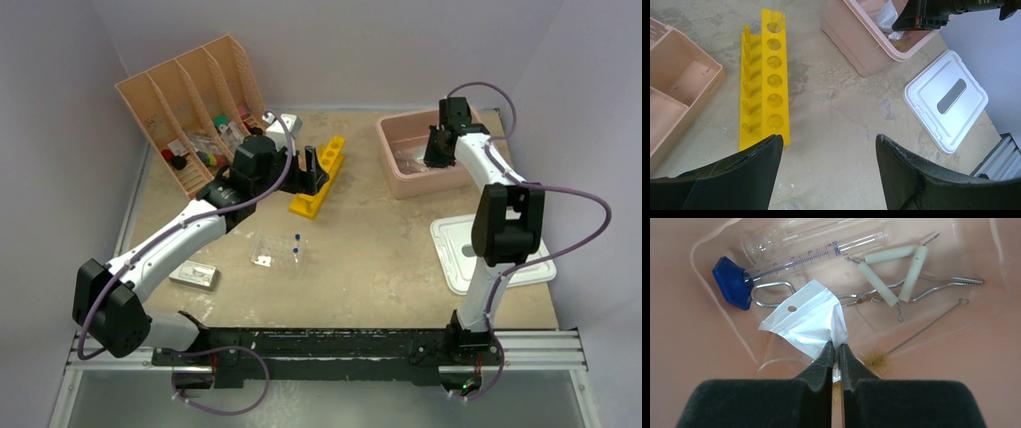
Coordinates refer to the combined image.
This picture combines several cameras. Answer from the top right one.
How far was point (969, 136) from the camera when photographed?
0.546 m

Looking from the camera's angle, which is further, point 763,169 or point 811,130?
point 811,130

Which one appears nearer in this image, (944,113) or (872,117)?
(872,117)

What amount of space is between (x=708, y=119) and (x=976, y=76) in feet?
2.454

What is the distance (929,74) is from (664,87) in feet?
1.940

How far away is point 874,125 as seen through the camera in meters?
0.438

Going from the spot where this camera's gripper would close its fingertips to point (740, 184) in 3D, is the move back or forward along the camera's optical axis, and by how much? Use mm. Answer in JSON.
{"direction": "back", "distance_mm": 64}

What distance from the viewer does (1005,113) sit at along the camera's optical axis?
0.594m

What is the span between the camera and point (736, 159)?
91 mm

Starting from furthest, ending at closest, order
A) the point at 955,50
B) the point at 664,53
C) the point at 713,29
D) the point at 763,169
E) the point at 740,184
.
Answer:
the point at 955,50
the point at 713,29
the point at 664,53
the point at 763,169
the point at 740,184

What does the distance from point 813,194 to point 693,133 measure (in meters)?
0.230

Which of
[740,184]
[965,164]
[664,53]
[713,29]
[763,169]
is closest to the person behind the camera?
[740,184]

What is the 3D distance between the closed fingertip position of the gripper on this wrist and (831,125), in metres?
0.251

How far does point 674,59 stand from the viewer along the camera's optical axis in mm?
287

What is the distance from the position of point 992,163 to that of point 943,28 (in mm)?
446

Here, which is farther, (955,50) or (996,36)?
(955,50)

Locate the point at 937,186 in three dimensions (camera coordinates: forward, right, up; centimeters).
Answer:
(5.8, 3.1, -2.5)

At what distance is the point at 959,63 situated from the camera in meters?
0.595

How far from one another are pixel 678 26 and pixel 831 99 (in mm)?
315

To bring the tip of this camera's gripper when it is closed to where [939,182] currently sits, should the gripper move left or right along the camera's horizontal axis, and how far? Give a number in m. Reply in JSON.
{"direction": "right", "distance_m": 0.039}

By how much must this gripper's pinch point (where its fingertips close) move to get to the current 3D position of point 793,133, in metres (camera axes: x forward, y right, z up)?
(0.218, -0.079, -0.026)

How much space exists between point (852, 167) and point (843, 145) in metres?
0.049

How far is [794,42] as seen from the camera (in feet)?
1.373

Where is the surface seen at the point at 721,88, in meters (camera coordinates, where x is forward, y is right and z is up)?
(0.339, -0.214, 0.033)

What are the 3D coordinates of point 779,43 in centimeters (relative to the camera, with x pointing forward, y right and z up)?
(31.2, -9.8, 10.4)

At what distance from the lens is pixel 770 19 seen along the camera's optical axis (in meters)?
0.312

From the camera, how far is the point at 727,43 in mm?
365
